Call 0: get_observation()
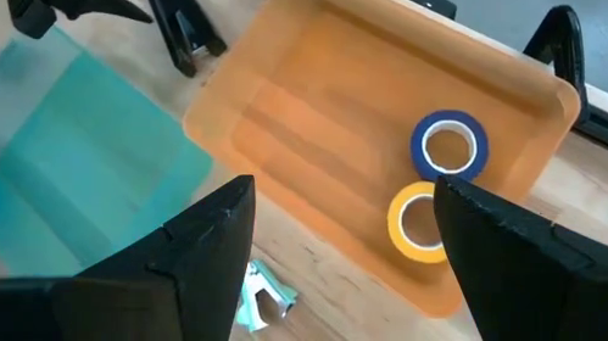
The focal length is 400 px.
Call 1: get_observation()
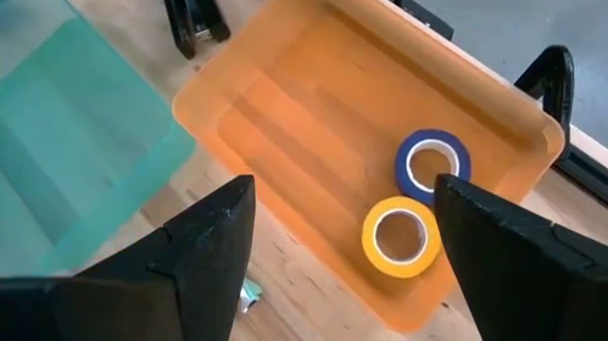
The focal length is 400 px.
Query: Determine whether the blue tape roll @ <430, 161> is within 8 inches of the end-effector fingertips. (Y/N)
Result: N
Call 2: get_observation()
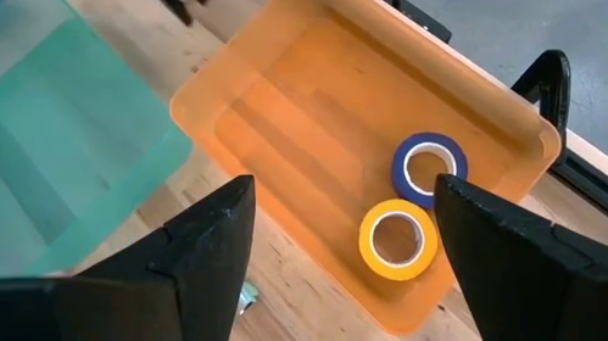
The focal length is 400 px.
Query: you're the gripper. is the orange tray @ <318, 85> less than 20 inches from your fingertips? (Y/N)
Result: Y
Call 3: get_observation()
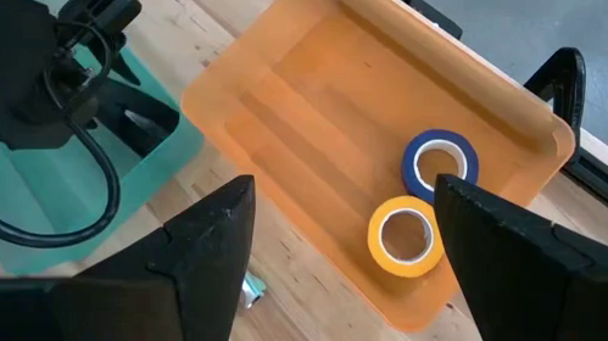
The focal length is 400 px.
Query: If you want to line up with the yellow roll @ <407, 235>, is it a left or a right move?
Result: right
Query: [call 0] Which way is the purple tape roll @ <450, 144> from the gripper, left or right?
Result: right
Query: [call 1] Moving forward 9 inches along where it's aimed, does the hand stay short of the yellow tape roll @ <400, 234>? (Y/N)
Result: N
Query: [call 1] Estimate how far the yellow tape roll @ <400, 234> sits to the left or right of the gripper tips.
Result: 2.5 inches to the right
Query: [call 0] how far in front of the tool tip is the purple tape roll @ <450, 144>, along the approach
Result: 8.6 inches
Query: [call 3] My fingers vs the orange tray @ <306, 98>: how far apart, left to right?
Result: 0.7 inches to the left
